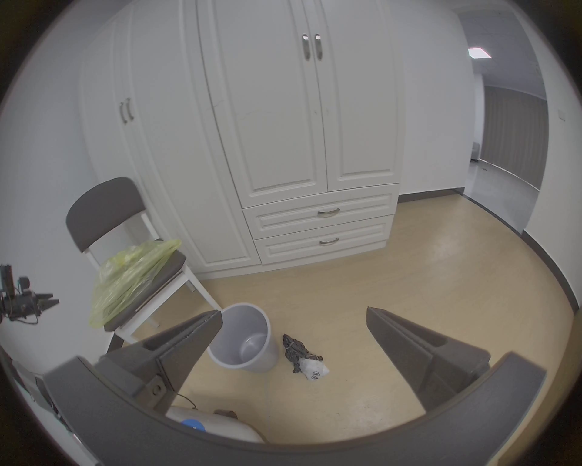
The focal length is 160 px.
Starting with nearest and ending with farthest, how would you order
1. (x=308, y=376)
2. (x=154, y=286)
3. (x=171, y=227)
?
(x=154, y=286), (x=308, y=376), (x=171, y=227)

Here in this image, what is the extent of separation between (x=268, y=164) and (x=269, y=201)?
6.44 inches

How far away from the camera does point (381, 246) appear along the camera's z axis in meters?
0.935

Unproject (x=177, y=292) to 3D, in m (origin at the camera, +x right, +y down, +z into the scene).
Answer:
(-0.776, 0.403, 0.894)

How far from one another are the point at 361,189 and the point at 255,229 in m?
0.551

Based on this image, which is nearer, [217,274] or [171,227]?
[171,227]

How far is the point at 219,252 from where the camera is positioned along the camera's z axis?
83.3 cm

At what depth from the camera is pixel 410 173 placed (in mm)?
1222

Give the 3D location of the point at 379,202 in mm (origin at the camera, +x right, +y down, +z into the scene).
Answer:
(461, -159, 742)

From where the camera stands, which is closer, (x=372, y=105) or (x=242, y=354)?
(x=372, y=105)

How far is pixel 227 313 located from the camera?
516mm

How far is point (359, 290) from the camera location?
2.446 ft

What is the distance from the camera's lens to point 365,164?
62.9 cm

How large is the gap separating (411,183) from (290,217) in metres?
1.361

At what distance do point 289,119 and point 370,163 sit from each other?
398 mm

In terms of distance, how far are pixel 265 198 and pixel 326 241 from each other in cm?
40.4

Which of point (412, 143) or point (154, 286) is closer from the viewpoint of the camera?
point (154, 286)

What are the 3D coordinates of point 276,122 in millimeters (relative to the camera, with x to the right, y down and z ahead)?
(-53, -410, 510)

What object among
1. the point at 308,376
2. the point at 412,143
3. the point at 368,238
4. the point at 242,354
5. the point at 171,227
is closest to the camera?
the point at 308,376

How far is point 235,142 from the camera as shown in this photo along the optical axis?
53.4 cm

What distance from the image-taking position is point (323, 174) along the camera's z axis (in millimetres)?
644

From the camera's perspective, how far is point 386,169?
643 millimetres

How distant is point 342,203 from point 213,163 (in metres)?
0.599
